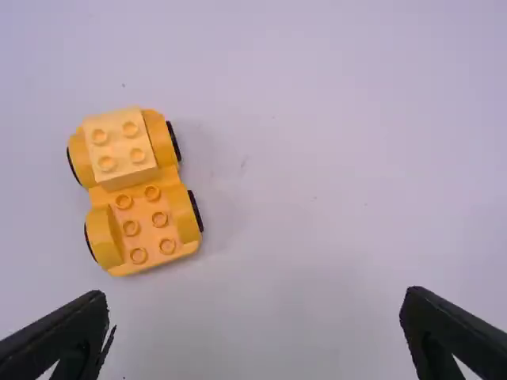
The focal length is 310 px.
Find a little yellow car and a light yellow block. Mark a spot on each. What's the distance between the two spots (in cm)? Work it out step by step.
Little yellow car: at (146, 218), depth ≈ 17.4 cm
Light yellow block: at (122, 150), depth ≈ 16.6 cm
Gap across the image ≈ 3.9 cm
Depth gap = 17.4 - 16.6 = 0.8 cm
Straight-line distance = √(gap across the image² + depth gap²) = √(3.9² + 0.8²) = 4.0 cm
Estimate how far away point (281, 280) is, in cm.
19.5
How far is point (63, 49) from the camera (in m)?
0.22
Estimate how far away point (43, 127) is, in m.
0.20
